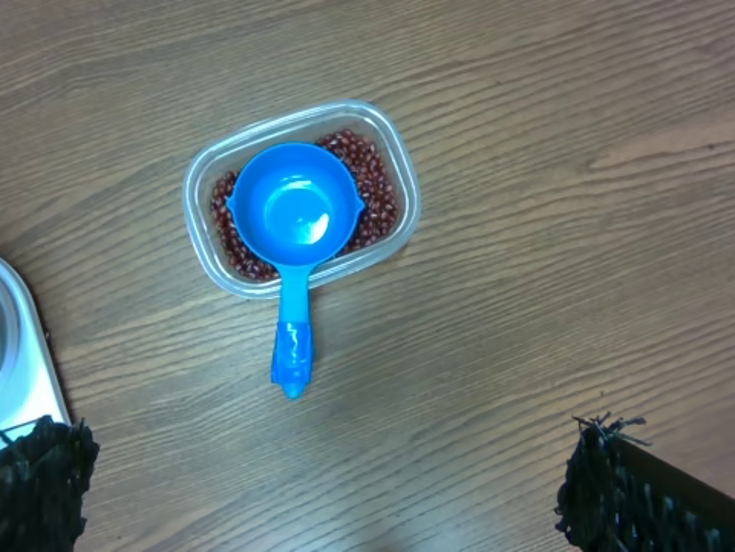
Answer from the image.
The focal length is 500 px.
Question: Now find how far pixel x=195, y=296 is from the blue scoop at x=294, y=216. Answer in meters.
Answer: approximately 0.11 m

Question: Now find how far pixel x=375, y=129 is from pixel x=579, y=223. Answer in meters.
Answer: approximately 0.20 m

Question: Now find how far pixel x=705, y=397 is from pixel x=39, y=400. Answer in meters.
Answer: approximately 0.55 m

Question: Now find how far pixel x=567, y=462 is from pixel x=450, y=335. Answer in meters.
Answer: approximately 0.14 m

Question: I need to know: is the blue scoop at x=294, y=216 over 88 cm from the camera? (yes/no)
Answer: no

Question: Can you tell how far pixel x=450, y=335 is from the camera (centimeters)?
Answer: approximately 42 cm

